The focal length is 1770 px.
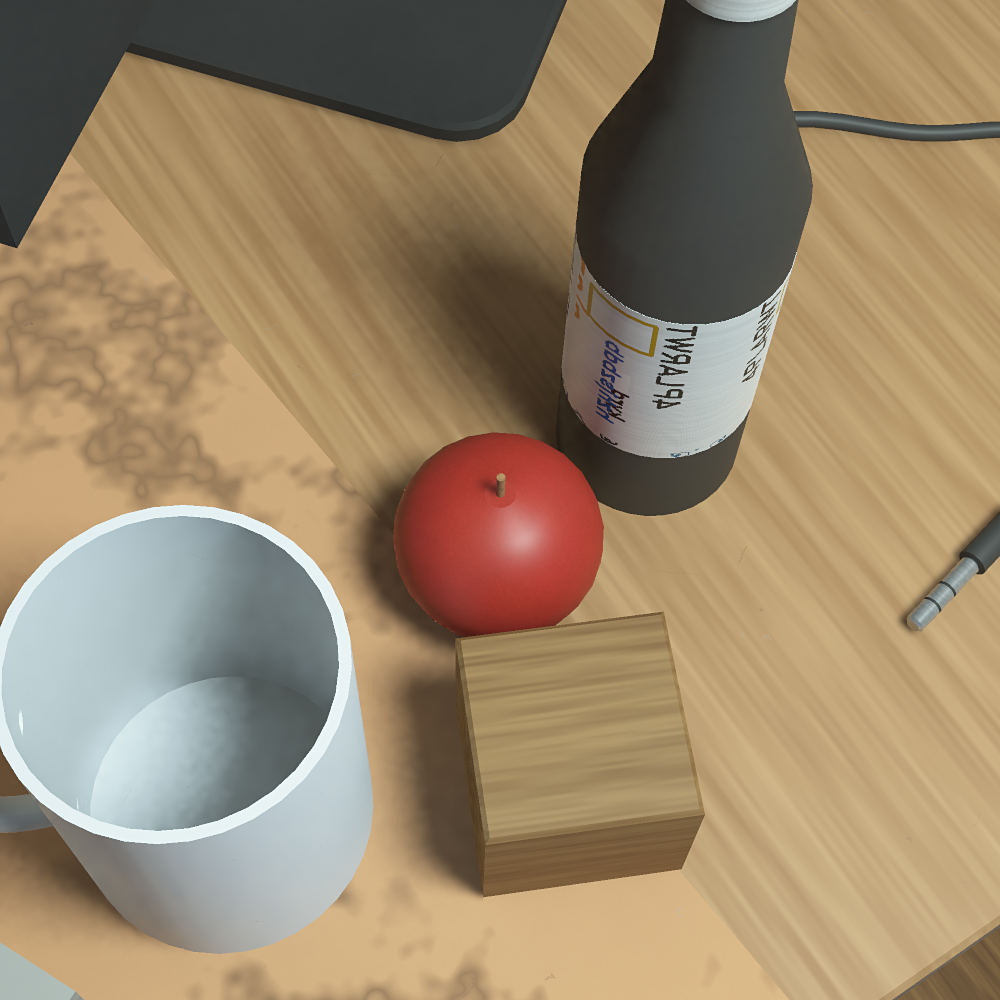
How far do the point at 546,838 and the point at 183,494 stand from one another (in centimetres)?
17.8

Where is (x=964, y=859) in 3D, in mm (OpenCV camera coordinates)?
(136, 106, 521)

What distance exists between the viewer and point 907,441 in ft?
1.912

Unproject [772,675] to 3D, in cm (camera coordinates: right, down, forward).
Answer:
(8.4, 5.4, 54.5)

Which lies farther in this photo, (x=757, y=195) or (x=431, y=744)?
(x=431, y=744)

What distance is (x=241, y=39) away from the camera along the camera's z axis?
0.640m

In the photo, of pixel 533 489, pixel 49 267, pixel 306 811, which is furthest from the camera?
pixel 49 267

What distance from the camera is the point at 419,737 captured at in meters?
0.532

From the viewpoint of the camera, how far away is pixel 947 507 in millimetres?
572

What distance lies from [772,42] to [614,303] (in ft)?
0.315

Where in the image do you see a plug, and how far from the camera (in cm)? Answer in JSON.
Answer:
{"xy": [959, 574], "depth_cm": 55.3}

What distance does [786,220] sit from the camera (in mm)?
445

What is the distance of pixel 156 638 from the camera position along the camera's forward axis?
1.632 ft

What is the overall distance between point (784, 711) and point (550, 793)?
10.6cm

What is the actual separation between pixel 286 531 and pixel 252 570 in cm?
10.3

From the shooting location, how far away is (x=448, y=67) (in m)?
0.636

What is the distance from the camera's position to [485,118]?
0.626 m

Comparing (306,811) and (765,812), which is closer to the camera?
(306,811)
